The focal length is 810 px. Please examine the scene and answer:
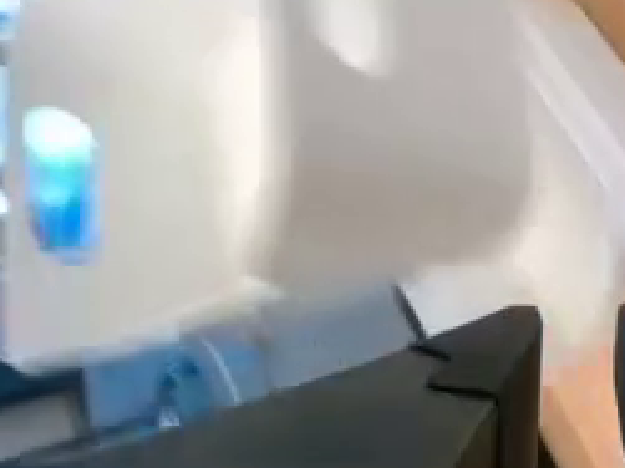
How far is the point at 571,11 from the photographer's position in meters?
0.411

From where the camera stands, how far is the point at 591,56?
0.384 m

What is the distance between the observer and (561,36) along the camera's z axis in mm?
387

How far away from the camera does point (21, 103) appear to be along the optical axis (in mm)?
372

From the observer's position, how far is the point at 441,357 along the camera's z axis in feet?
0.265

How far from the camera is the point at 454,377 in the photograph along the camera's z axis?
74 mm

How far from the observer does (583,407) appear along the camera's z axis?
472mm

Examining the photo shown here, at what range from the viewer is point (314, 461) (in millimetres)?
53

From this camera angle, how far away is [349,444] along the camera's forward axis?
5.6cm
